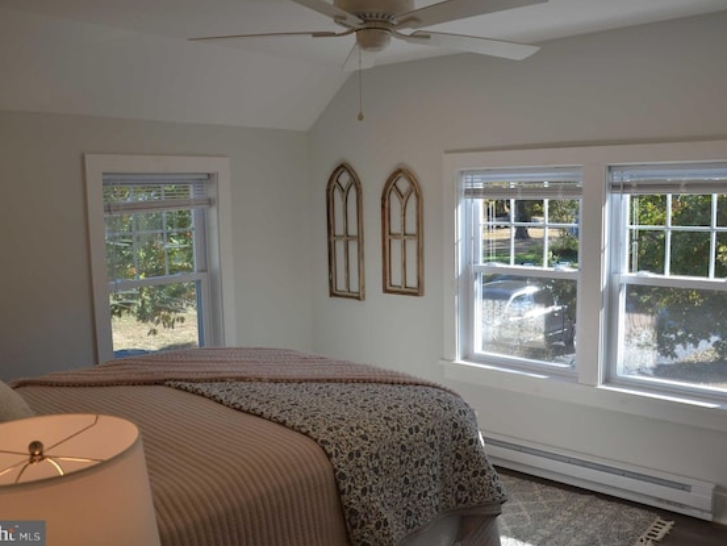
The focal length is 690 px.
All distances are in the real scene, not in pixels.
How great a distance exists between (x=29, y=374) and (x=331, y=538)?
7.10 ft

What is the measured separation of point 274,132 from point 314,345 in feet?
5.09

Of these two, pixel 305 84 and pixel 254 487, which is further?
pixel 305 84

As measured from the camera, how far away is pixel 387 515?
221 centimetres

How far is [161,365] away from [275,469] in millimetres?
1238

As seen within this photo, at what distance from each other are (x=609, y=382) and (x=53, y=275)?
2.96 metres

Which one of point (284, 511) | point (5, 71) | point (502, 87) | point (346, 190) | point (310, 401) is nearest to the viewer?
point (284, 511)

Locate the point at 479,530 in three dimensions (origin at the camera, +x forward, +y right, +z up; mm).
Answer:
(2601, 438, -974)

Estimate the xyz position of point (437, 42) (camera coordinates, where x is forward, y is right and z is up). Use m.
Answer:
(2.56, 0.27, 0.86)

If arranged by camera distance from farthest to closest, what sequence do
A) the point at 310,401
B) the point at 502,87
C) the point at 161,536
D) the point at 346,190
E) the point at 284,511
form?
the point at 346,190 > the point at 502,87 > the point at 310,401 > the point at 284,511 > the point at 161,536

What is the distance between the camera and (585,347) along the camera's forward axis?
3.63 m

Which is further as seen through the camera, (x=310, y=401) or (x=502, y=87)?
(x=502, y=87)

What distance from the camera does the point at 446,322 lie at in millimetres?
4219

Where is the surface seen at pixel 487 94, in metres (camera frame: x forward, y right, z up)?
(3.87, 0.70, 1.01)

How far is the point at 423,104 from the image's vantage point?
416 cm

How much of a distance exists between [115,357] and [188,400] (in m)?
1.60

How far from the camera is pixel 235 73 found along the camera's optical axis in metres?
4.00

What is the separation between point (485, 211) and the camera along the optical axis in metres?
4.09

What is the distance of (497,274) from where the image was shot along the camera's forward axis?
4.08m

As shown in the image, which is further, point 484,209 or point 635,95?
point 484,209

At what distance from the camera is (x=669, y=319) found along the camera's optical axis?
136 inches

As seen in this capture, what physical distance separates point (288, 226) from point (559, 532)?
8.65ft

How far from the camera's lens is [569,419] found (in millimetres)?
3758
